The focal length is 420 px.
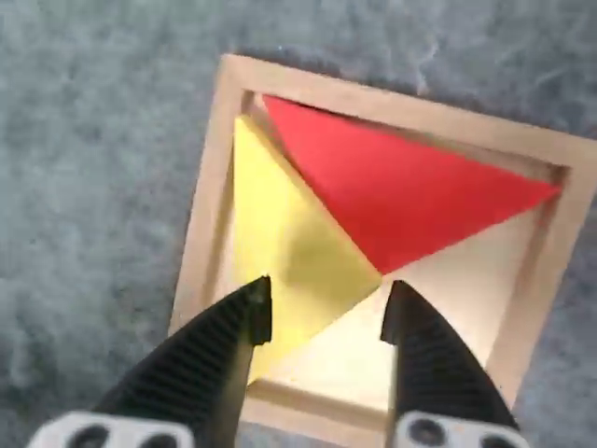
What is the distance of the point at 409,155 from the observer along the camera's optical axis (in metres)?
0.13

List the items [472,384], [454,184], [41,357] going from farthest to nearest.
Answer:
1. [41,357]
2. [454,184]
3. [472,384]

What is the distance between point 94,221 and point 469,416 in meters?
0.14

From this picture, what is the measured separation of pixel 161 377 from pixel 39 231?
0.11m

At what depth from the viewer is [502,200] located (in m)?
0.13

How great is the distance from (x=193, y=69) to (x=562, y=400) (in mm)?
176

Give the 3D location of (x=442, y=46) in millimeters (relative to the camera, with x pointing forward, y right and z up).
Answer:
(135, 47, 55)

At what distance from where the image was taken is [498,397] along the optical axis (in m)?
0.08

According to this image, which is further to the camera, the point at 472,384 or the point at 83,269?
the point at 83,269

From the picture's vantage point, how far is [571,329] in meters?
0.15

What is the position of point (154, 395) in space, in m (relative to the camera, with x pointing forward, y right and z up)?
(0.082, -0.027, -0.034)

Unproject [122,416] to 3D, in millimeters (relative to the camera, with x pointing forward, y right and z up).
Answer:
(76, -30, -35)

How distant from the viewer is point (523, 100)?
5.33 inches

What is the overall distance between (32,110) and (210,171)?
0.07 meters

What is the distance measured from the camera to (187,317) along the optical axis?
151 millimetres

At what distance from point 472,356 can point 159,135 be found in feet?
0.39

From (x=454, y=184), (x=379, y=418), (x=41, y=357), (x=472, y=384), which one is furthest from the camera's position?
(x=41, y=357)

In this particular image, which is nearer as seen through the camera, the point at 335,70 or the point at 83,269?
the point at 335,70

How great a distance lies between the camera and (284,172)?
134mm

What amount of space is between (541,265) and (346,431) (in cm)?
8.7

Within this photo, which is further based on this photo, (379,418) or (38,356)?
(38,356)

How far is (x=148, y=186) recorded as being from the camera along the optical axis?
0.15 metres

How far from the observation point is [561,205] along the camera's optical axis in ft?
0.44
